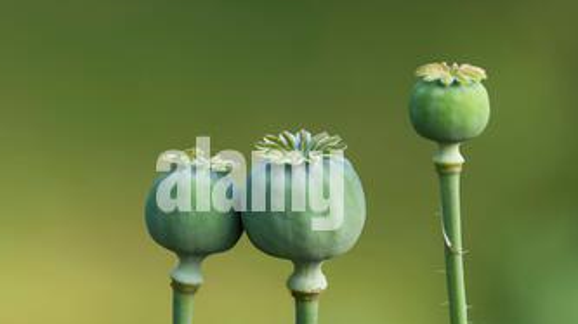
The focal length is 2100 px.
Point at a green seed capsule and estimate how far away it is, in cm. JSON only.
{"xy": [301, 224], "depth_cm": 67.8}
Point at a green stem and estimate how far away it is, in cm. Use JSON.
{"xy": [455, 286], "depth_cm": 68.6}
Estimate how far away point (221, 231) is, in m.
0.687
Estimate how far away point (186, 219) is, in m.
0.686
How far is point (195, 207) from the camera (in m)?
0.684
